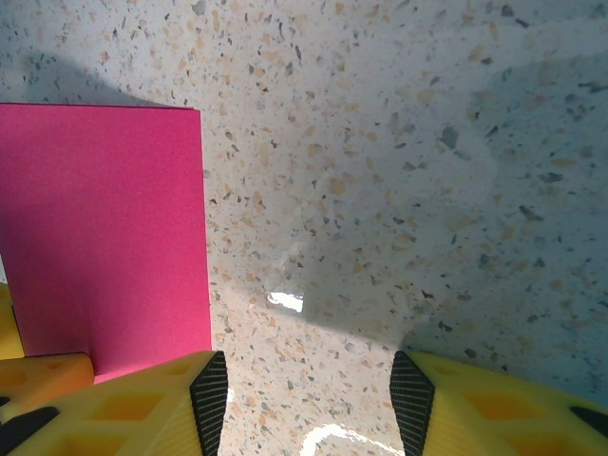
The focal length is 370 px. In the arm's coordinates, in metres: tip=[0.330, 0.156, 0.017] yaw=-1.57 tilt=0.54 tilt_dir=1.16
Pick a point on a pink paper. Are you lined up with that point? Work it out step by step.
Pink paper: at (104, 251)
Where the gripper would land: (329, 348)
Gap right in the picture ≈ -0.083 m
Gap up in the picture ≈ 0.019 m
Picture right, in the arm's axes = (cos(yaw), sin(yaw)) = (cos(-1.57), sin(-1.57)) = (0.001, -1.000)
Picture up, in the arm's axes = (-sin(yaw), cos(yaw)) = (1.000, 0.001)
Move = gap right * picture right + gap up * picture up = -0.083 * (0.001, -1.000) + 0.019 * (1.000, 0.001) = (0.019, 0.083) m
Goal = tip + move = (0.330, 0.156) + (0.019, 0.083) = (0.349, 0.239) m
Length of the move = sqrt(0.019^2 + 0.083^2) = 0.085 m
Lined up (within 0.02 m)? 0.085 >= 0.02, so no
